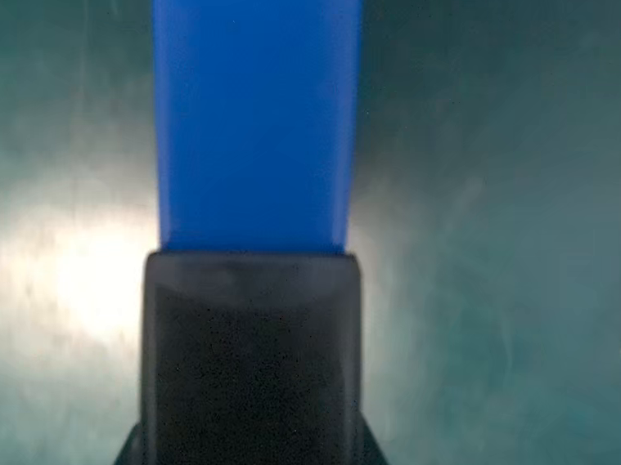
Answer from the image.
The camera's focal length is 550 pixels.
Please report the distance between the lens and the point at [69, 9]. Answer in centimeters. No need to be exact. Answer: 9
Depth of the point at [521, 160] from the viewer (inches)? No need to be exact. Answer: 5
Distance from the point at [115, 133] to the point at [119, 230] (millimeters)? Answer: 21
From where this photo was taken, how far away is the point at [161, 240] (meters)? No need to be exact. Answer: 0.06
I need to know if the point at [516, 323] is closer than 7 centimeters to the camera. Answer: no
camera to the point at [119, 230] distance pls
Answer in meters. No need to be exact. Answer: 0.12
